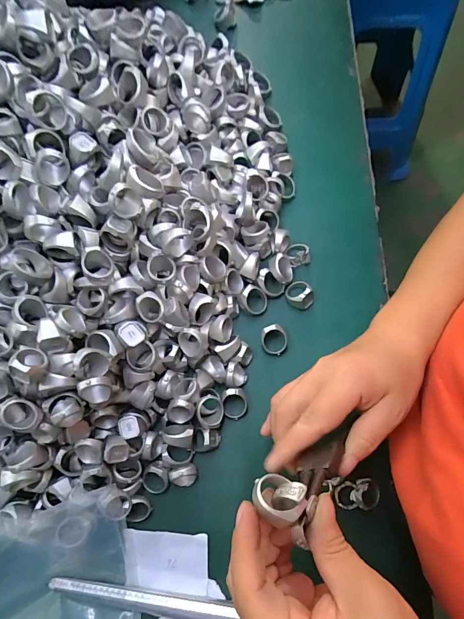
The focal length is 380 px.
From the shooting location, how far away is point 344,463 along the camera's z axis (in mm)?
224

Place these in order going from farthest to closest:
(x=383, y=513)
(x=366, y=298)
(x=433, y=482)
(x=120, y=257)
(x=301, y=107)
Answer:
(x=301, y=107)
(x=366, y=298)
(x=120, y=257)
(x=383, y=513)
(x=433, y=482)

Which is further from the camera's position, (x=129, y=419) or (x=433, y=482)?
(x=129, y=419)

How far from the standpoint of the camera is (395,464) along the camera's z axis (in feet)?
0.90

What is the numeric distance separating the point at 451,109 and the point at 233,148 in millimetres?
1206

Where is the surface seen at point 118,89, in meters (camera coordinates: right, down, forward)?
(-0.099, -0.184, 0.406)

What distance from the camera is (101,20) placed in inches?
15.68

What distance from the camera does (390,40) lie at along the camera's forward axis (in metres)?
1.18

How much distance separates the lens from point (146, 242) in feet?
1.13

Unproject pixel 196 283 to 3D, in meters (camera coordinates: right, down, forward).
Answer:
(-0.030, -0.014, 0.353)

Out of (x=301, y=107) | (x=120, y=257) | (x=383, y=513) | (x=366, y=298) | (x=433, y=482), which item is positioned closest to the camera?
(x=433, y=482)

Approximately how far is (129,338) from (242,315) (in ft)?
0.39

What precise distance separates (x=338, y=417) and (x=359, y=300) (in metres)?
0.18

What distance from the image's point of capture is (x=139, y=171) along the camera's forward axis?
0.35m

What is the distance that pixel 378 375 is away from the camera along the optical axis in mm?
232

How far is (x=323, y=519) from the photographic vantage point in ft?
0.57

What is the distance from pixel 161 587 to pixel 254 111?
0.48m

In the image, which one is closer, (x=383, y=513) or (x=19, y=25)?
(x=383, y=513)

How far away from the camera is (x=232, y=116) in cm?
44.6

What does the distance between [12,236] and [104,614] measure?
321 millimetres

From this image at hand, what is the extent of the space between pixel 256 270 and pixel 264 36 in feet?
0.95

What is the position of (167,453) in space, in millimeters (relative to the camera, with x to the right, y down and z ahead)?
(-56, 130, 310)
